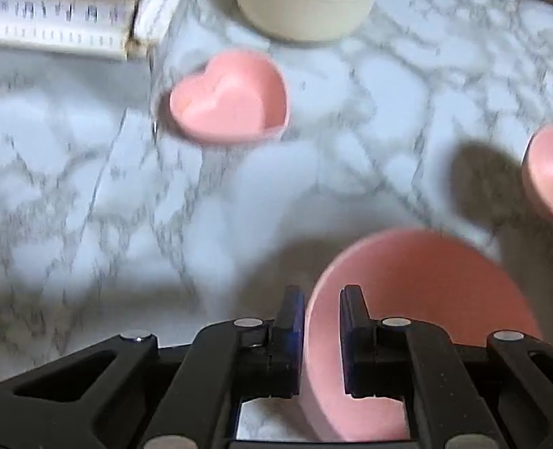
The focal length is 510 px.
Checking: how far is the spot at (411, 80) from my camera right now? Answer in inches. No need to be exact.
14 in
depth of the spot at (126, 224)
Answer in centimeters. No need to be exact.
28 cm
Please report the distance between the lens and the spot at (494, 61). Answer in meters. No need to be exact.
0.40 m
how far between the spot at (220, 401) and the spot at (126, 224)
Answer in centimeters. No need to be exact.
22 cm
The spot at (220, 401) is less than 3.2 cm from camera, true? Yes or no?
no
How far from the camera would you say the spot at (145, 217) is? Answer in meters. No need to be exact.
0.28 m
